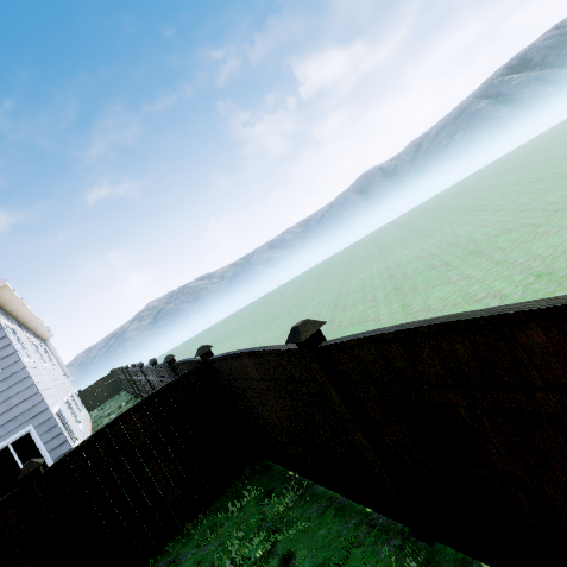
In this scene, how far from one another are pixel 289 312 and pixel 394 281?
32.1ft

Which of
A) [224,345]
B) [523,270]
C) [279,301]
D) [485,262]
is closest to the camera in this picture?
[523,270]

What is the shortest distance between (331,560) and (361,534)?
405 millimetres

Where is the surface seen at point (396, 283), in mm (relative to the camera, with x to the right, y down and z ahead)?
(3968, -38, 14119)

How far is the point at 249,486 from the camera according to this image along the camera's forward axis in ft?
20.6

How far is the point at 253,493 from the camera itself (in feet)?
19.6

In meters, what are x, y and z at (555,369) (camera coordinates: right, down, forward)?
(1.28, 0.40, 1.98)

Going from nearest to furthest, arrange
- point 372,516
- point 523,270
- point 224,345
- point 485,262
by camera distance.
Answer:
point 372,516 < point 523,270 < point 485,262 < point 224,345

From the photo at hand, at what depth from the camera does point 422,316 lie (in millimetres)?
9304

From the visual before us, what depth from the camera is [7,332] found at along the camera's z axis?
1009cm

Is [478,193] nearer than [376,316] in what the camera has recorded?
No

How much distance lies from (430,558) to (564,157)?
23.1 m

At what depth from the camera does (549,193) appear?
14982 mm

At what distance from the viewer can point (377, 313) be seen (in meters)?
11.8

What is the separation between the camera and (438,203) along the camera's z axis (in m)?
34.6

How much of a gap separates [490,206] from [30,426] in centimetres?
2058

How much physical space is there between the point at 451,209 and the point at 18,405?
84.5 ft

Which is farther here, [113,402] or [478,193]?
[113,402]

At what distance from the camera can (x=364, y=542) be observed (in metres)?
4.09

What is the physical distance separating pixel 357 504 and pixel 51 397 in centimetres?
1074

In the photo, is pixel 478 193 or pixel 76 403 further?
pixel 478 193

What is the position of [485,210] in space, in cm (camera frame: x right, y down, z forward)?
(940, -347, 1876)

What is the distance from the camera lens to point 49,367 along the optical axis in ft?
53.3
